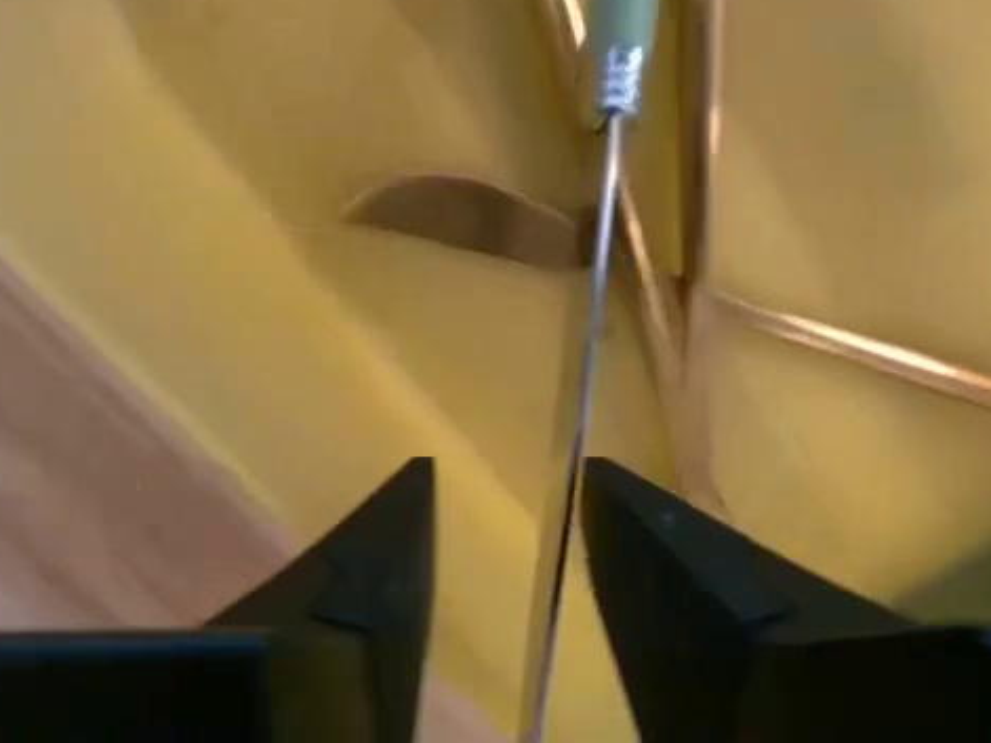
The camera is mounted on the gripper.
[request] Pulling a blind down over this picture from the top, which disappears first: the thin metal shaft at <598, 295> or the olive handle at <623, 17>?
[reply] the olive handle
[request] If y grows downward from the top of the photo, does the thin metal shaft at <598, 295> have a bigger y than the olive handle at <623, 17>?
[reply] yes
